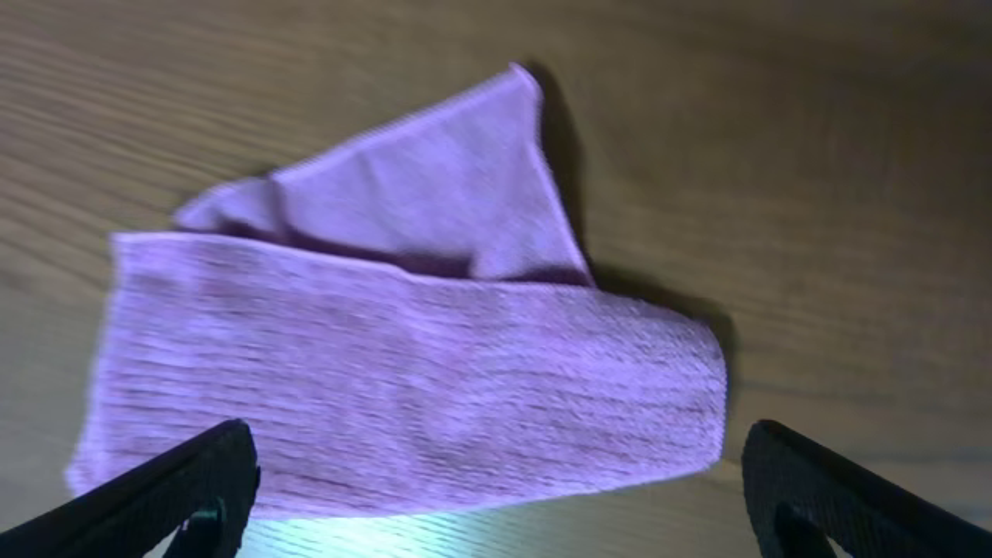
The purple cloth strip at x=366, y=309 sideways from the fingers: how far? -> 0.060 m to the left.
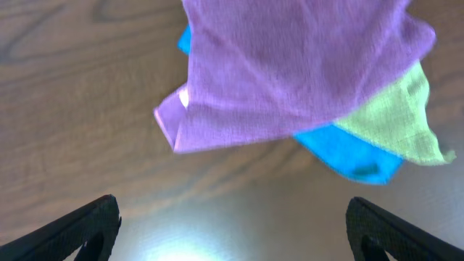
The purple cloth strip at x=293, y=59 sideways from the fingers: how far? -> 0.069 m to the right.
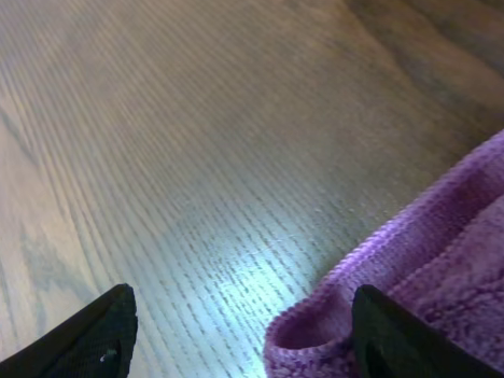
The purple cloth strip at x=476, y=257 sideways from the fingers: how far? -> 0.069 m to the right.
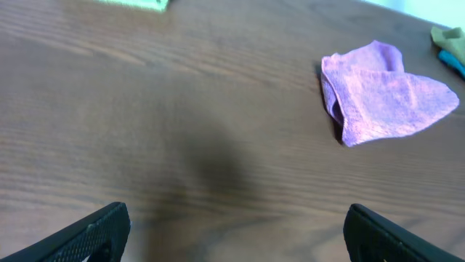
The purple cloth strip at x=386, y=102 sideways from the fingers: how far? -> 0.247 m to the right.
